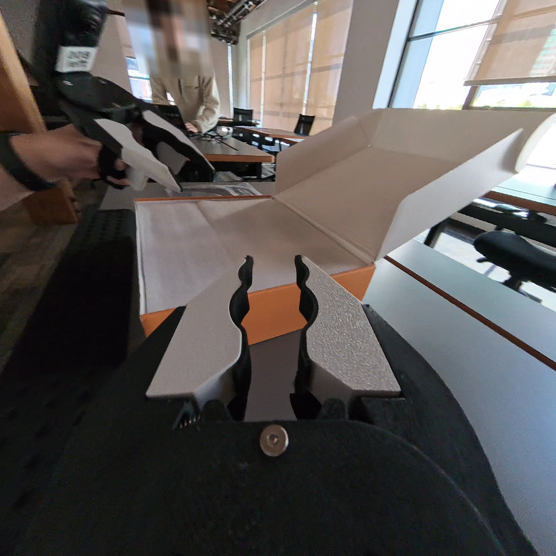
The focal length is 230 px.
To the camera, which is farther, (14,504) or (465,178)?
(465,178)

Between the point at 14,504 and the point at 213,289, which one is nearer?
the point at 213,289

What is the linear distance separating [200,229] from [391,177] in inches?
15.02

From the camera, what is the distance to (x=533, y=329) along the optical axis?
1.223 feet

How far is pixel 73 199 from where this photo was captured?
6.912 ft

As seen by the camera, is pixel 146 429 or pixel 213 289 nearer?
pixel 146 429

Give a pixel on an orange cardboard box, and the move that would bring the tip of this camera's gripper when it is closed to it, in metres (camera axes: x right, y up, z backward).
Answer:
[270,303], offset (-0.006, -0.042, -0.108)

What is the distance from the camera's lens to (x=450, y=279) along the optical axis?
0.48 meters

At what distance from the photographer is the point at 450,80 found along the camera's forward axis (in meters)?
2.97

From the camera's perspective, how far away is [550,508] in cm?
18.6

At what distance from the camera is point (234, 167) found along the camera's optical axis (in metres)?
1.27

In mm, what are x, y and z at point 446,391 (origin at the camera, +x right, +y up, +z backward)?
(46, -31, -64)

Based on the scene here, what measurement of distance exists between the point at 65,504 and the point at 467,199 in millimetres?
462

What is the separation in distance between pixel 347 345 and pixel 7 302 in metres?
1.87

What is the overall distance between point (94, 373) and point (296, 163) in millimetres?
520

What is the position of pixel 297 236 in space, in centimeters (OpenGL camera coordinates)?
(3.2, 6.9, -38.6)

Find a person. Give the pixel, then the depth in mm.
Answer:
(192, 99), 1604 mm

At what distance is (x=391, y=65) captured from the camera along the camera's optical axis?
11.076 ft

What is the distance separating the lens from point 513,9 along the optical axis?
2351 millimetres
